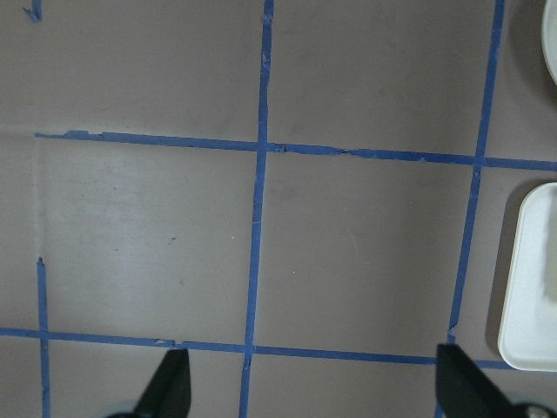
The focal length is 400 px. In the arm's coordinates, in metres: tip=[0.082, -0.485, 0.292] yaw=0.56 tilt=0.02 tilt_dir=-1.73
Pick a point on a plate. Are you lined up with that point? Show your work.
Plate: pixel (528, 320)
Going straight down, the gripper lands at: (296, 231)
Gap right in the picture ~ 0.271 m
Gap up in the picture ~ -0.111 m
Picture right, in the arm's axes = (cos(yaw), sin(yaw)) = (cos(0.56), sin(0.56)) = (0.847, 0.531)
Picture up, in the arm's axes = (-sin(yaw), cos(yaw)) = (-0.531, 0.847)
Move = gap right * picture right + gap up * picture up = 0.271 * (0.847, 0.531) + (-0.111) * (-0.531, 0.847) = (0.288, 0.050) m
Goal = tip + move = (0.082, -0.485) + (0.288, 0.050) = (0.370, -0.435) m
Length of the move = sqrt(0.288**2 + 0.050**2) = 0.292 m
Lined up (within 0.02 m)? 0.292 >= 0.02, so no
